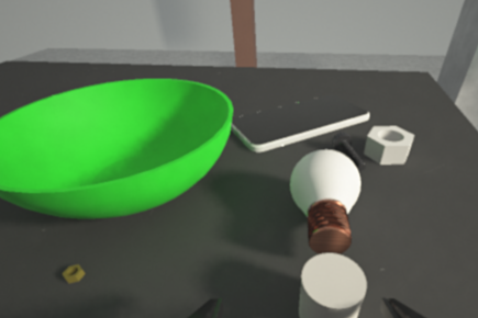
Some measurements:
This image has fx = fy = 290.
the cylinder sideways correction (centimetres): 1.4 right
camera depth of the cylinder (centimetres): 13.4
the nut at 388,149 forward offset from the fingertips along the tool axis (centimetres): 15.1
